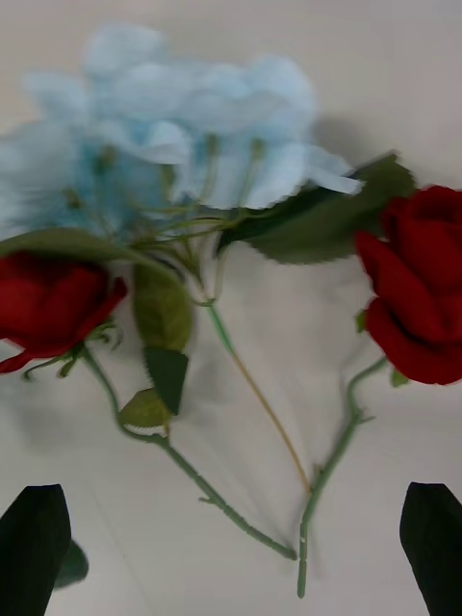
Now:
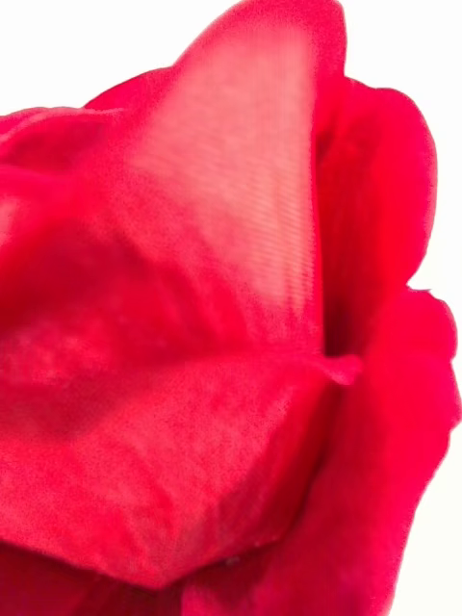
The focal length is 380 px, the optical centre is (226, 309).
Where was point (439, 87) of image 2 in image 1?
out of view
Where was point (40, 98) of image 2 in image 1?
out of view
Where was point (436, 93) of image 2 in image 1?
out of view
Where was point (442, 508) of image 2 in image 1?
out of view
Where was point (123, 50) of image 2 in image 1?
out of view
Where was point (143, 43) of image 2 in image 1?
out of view
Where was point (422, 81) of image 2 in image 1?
out of view
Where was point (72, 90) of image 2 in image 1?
out of view
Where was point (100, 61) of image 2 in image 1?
out of view
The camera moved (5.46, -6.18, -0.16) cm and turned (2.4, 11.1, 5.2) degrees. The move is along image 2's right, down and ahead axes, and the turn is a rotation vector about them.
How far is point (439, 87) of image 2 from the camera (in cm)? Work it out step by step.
In image 1: out of view, so can't triangulate
Depth ≈ 16.9 cm
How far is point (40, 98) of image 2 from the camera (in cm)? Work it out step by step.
In image 1: out of view, so can't triangulate
Depth ≈ 17.7 cm
